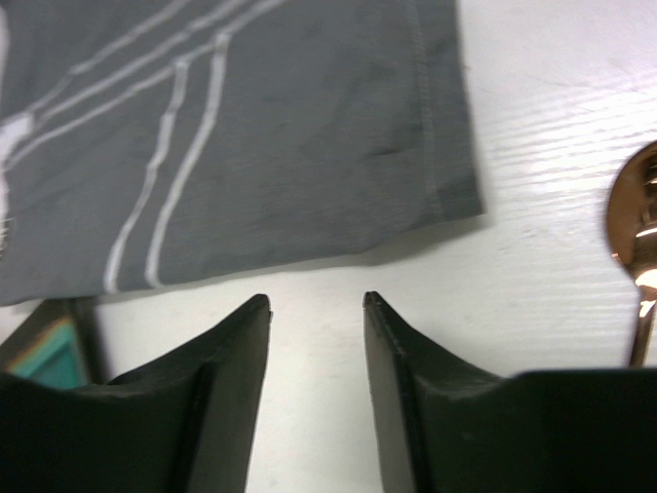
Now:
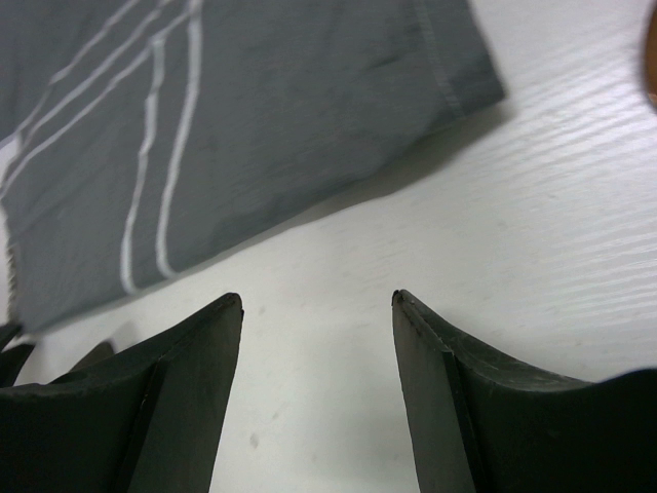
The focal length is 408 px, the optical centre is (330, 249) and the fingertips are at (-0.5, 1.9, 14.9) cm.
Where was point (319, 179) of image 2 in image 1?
[313, 240]
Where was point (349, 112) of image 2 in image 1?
[348, 188]
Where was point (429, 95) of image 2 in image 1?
[418, 196]
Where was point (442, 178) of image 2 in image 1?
[422, 264]
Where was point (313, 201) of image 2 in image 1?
[304, 258]
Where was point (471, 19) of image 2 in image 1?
[468, 135]
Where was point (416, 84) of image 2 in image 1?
[409, 181]
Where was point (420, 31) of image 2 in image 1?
[422, 130]
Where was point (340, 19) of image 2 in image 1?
[354, 98]
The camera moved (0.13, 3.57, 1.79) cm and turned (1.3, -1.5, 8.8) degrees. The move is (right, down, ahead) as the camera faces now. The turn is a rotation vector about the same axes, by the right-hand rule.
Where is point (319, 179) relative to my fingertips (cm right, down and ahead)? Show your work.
Match in image 1: (313, 240)
Lens distortion: small
Corrected for the turn = (313, 240) rotated by (-1.3, 1.5, -8.8) degrees = (323, 251)
Shift in y = 251 - 179 = 72 px
Pixels from centre = 251 - 249 = 2 px
Depth = (focal length * move down - pixels from centre * move ahead) / shift = (408 * 3.57 - 2 * 1.79) / 72 = (1456.56 - 3.58) / 72 = 1452.98 / 72 = 20.2 cm
Right of the camera = (x - centre x) * depth / focal length = (319 - 330) * 20.2 / 408 = -0.5 cm
Down from the camera = (y - centre y) * depth / focal length = (179 - 249) * 20.2 / 408 = -3.5 cm
From the fingertips = (right, down, depth) - fingertips = (-0.5, -3.5, 20.2) - (-0.5, 1.9, 14.9) = (0.0, -5.4, 5.3) cm
Would closing now pinch that exact spot? no
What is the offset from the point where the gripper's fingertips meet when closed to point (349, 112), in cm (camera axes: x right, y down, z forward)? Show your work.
Match in image 1: (348, 188)
Lens distortion: small
Corrected for the turn = (348, 188) rotated by (-1.3, 1.5, -8.8) degrees = (350, 194)
Shift in y = 194 - 112 = 82 px
Pixels from centre = 194 - 249 = -55 px
Depth = (focal length * move down - pixels from centre * move ahead) / shift = (408 * 3.57 - (-55) * 1.79) / 82 = (1456.56 - (-98.45)) / 82 = 1555.01 / 82 = 19.0 cm
Right of the camera = (x - centre x) * depth / focal length = (349 - 330) * 19.0 / 408 = 0.9 cm
Down from the camera = (y - centre y) * depth / focal length = (112 - 249) * 19.0 / 408 = -6.4 cm
From the fingertips = (right, down, depth) - fingertips = (0.9, -6.4, 19.0) - (-0.5, 1.9, 14.9) = (1.4, -8.3, 4.1) cm
Would closing now pinch that exact spot? no
